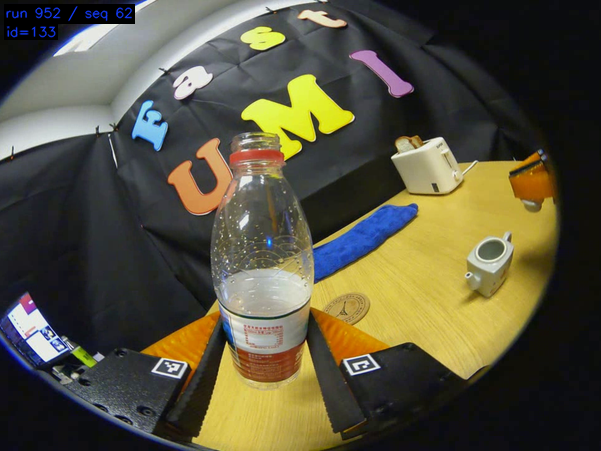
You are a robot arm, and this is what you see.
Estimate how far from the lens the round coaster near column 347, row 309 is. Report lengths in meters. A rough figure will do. 0.29 m.
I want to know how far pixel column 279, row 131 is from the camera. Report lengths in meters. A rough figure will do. 0.59 m.
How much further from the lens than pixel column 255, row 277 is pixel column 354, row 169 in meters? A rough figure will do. 0.51 m.
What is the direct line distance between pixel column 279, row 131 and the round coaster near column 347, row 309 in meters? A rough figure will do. 0.60 m.
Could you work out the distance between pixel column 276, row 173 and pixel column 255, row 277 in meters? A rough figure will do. 0.06 m.
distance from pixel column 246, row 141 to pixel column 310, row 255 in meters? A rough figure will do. 0.07 m.
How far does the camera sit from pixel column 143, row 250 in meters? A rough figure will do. 0.61 m.
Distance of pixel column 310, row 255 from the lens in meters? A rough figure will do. 0.10 m.
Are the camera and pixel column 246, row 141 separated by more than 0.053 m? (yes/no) Yes.
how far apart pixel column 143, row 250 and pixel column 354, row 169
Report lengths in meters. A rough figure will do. 0.86 m.
